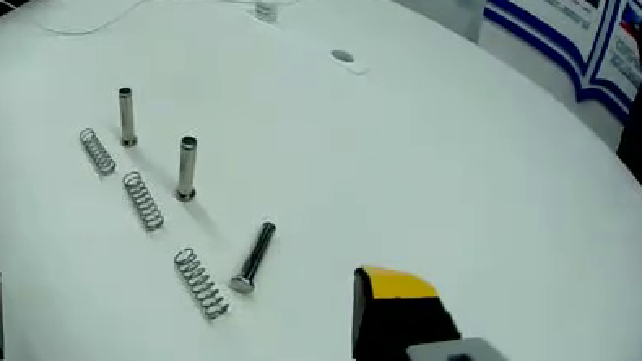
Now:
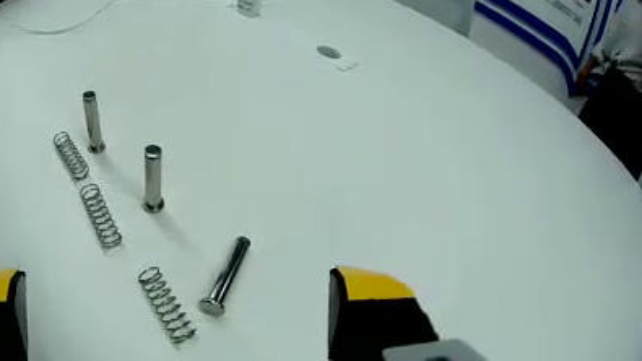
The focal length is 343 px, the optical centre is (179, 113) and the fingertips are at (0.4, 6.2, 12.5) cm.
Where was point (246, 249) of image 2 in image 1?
[272, 233]
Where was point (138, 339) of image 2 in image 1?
[172, 317]
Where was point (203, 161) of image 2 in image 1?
[229, 155]
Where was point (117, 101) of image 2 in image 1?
[146, 99]
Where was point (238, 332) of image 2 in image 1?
[265, 310]
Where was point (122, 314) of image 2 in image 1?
[157, 295]
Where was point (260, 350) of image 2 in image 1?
[286, 326]
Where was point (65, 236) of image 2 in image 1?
[96, 226]
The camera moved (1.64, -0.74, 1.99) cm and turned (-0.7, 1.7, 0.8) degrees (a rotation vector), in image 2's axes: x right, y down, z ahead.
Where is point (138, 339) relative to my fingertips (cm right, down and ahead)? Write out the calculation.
Same point in image 1: (172, 317)
Lens distortion: too large to triangulate
Estimated depth ≈ 17.1 cm
Right of the camera ≈ -2.4 cm
Down from the camera ≈ 13.4 cm
From the fingertips = (right, down, depth) − fingertips = (-2.4, 13.4, 17.1) − (0.4, 6.2, 12.5) = (-2.8, 7.2, 4.6) cm
Between the fingers? no
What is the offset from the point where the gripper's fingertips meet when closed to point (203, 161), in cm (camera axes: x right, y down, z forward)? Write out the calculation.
Same point in image 1: (229, 155)
Lens distortion: small
Corrected for the turn = (229, 155) rotated by (0.7, -1.7, -0.8) degrees = (219, 150)
Parallax in x = 219 − 203 = 16 px
Pixels from centre = 219 − 179 = 40 px
Depth = (focal length × move right − pixels from centre × move ahead) ÷ parallax = (343 × 1.64 − 40 × 1.99) ÷ 16 = (562.52 − 79.6) ÷ 16 = 482.92 ÷ 16 = 30.2 cm
Right of the camera = (x − centre x) × depth ÷ focal length = (203 − 179) × 30.2 ÷ 343 = 2.1 cm
Down from the camera = (y − centre y) × depth ÷ focal length = (161 − 113) × 30.2 ÷ 343 = 4.2 cm
From the fingertips = (right, down, depth) − fingertips = (2.1, 4.2, 30.2) − (0.4, 6.2, 12.5) = (1.7, -2.0, 17.7) cm
Between the fingers? no
